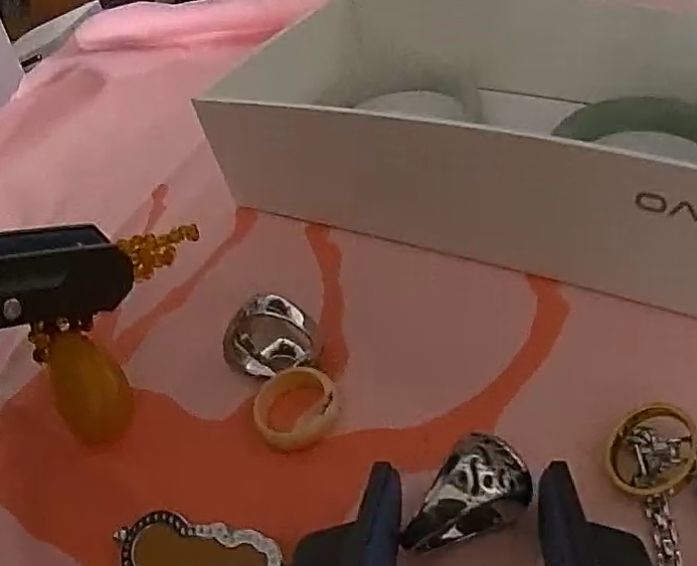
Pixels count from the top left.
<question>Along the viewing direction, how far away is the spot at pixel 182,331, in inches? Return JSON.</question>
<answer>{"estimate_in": 7.4}</answer>
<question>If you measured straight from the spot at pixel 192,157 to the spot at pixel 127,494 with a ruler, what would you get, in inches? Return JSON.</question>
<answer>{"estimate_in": 6.2}</answer>
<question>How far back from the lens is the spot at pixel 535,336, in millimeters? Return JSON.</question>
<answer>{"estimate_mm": 151}</answer>
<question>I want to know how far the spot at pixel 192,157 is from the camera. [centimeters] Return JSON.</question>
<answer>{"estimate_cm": 26.5}</answer>
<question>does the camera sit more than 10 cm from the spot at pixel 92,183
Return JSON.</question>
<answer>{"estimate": true}</answer>
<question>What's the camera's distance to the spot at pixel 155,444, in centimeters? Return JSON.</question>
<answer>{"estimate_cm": 16.0}</answer>
